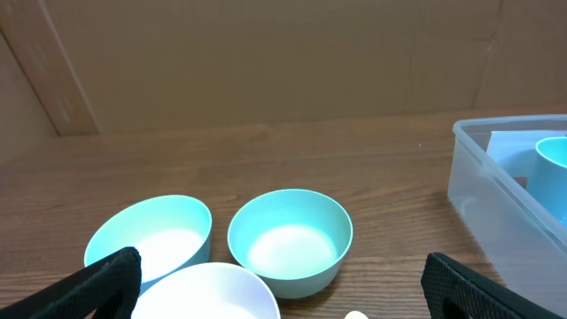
[request] If the image's left-right axis were kept as is, which side of the teal cup at (546,189) would the light-blue cup at (290,229) be on: right or left?
[reply] left
[request] After rotating the image a quarter turn to the right, would the teal cup at (546,189) sit above or below the light-blue cup at (290,229)?
[reply] below
